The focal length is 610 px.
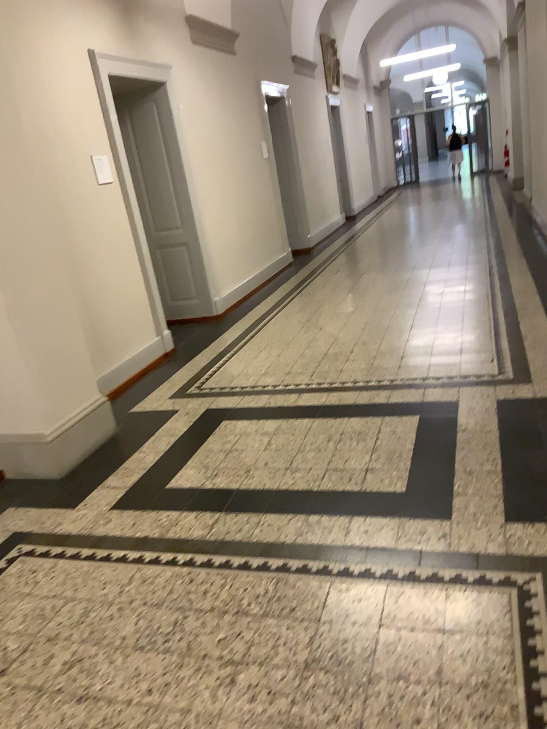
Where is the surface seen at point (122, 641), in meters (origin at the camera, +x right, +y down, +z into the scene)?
(-0.52, 0.96, 2.09)

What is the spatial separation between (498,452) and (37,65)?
148 inches

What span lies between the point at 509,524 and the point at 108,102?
4.35m

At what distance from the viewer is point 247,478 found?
10.0 ft

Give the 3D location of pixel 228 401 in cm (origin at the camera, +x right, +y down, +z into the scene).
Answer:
(-32, 27, 412)

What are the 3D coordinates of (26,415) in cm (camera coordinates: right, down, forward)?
(-138, 30, 335)

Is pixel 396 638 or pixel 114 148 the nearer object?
pixel 396 638

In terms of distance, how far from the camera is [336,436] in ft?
11.0

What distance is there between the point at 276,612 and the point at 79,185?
355 cm

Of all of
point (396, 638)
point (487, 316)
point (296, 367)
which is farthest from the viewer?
point (487, 316)

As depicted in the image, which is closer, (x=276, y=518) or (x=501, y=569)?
(x=501, y=569)

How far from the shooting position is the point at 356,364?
4371mm

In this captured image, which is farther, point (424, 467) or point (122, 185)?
point (122, 185)

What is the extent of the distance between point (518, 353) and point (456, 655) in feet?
8.78

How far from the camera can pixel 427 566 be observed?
2.20 m

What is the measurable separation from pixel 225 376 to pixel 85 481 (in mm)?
1571

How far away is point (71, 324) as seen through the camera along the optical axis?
3600 millimetres

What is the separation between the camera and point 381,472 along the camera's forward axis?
290 centimetres

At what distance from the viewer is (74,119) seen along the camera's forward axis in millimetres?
4484

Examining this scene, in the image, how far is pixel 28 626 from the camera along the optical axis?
2.24 m

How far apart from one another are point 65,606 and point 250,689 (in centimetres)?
88

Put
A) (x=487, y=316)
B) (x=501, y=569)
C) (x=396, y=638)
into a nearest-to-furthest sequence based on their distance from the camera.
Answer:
(x=396, y=638) → (x=501, y=569) → (x=487, y=316)

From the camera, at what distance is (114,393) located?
465 cm
